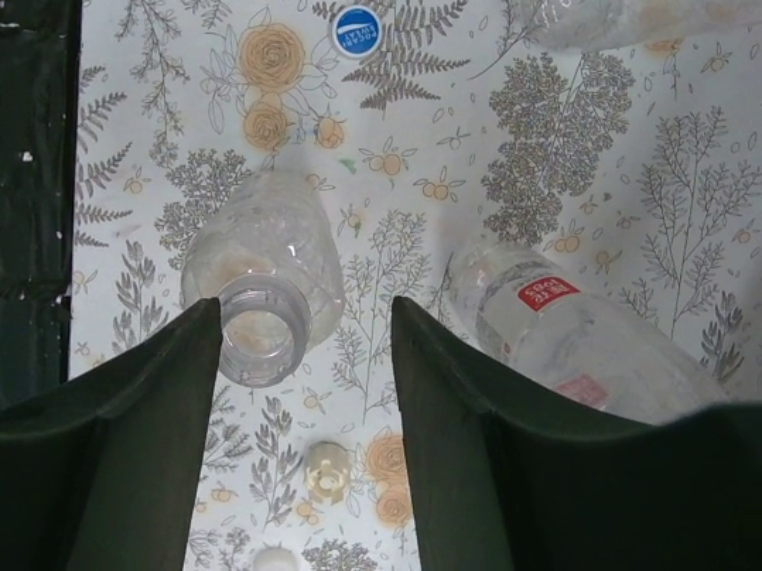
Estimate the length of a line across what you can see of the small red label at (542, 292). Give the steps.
Physical size ≈ 2.4 cm
Opposite edges: (523, 301), (567, 282)
Apparent size = sqrt((567 - 523)^2 + (301 - 282)^2) = 48 px
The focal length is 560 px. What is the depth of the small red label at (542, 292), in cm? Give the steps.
Depth = focal length * physical size / apparent size = 560 * 2.4 / 48 = 28.0 cm
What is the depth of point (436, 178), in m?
0.353
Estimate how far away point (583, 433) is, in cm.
6.3
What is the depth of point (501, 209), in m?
0.359
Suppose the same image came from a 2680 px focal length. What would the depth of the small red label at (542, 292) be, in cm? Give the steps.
Depth = focal length * physical size / apparent size = 2680 * 2.4 / 48 = 134.0 cm
